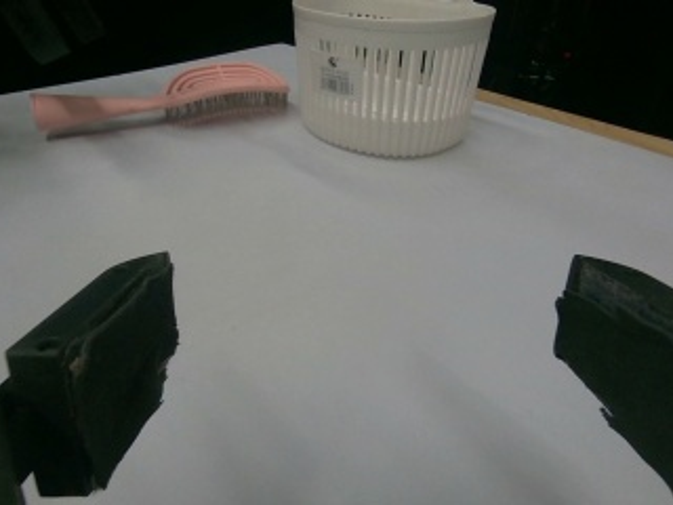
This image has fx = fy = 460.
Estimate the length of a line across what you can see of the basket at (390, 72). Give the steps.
Actual size: about 14.2 cm
Edge pixels: (297, 78), (478, 78)
Size in pixels = 478 - 297 = 181 px
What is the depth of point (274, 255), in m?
0.263
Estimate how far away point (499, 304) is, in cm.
23.1
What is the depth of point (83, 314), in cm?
6.8
